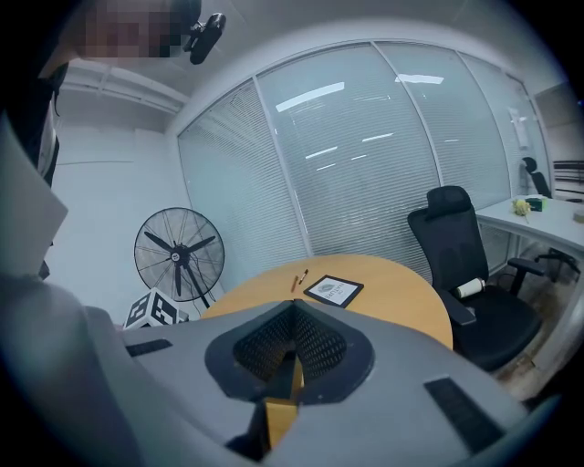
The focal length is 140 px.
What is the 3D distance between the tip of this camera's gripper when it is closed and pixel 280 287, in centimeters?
62.1

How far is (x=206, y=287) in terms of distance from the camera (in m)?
1.04

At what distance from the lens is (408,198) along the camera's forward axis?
2.496ft

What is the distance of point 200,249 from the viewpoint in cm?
103.0

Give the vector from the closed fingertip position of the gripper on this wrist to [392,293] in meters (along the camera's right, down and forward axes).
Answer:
(0.351, 0.158, 0.288)

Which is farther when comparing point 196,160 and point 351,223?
point 196,160

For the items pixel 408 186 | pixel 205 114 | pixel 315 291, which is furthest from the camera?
pixel 205 114

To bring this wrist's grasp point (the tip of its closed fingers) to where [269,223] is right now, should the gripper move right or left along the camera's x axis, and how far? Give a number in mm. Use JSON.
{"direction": "left", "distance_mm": 175}

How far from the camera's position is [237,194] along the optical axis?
3.516 feet

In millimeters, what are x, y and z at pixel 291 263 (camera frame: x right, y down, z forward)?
(-11, 222, 974)

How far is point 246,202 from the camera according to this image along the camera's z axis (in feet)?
3.50

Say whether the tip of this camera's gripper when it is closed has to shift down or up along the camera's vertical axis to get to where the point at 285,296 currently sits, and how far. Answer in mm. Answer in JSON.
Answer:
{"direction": "down", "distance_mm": 237}

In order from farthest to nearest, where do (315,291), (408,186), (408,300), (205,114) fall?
(205,114), (408,186), (315,291), (408,300)

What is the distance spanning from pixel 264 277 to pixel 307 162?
0.83 meters

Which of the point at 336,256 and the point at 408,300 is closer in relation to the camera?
the point at 408,300

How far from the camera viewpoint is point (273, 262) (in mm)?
1126

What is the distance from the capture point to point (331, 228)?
0.95 m

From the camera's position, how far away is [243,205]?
1080 millimetres

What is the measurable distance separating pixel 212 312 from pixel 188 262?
641mm

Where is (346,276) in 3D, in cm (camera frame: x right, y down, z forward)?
(24.6, 20.7, 60.1)

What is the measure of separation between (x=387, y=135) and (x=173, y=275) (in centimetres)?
187.7

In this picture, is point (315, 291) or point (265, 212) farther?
point (265, 212)

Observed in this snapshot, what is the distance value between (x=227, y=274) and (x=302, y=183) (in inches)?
43.86

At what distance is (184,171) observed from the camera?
117.5 cm

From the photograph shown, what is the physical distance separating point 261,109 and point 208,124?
1.896ft

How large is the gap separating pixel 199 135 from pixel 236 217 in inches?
37.55

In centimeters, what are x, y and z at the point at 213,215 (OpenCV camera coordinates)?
(-73.5, -15.4, 117.8)
